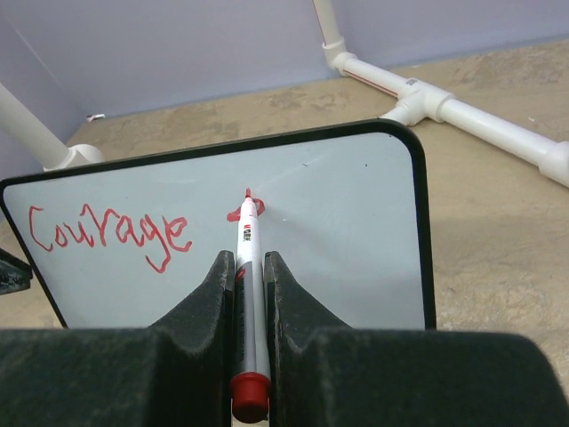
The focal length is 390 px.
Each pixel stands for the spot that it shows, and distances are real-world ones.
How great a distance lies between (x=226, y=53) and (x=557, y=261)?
55.8cm

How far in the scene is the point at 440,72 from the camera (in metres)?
0.53

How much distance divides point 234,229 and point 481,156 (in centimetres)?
30.6

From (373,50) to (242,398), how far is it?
0.60 m

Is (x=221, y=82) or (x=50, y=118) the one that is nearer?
(x=221, y=82)

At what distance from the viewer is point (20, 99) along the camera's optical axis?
73.2 centimetres

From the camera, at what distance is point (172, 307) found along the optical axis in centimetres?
26.6

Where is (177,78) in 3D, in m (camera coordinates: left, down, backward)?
(0.205, -0.256, -0.723)

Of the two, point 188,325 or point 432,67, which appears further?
point 432,67

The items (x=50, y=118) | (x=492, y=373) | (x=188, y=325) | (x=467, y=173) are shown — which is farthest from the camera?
(x=50, y=118)

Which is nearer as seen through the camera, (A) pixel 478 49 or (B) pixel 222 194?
(B) pixel 222 194

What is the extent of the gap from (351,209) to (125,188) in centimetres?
13.7

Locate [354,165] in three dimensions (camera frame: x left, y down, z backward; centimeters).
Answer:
(-3.3, -2.2, -18.7)

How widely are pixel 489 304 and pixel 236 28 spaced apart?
0.53 meters

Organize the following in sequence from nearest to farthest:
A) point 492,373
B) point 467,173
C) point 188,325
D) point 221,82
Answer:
point 492,373
point 188,325
point 467,173
point 221,82

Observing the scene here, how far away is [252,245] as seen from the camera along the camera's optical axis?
153 mm

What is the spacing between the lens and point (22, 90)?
737 millimetres

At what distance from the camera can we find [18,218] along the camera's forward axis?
0.28 meters

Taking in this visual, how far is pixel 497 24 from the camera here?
0.52m

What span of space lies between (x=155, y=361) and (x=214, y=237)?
195 mm

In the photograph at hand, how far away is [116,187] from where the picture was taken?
0.23m

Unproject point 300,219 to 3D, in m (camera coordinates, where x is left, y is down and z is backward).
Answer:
(-0.008, 0.003, -0.207)

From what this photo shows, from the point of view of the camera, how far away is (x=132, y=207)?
0.779 ft
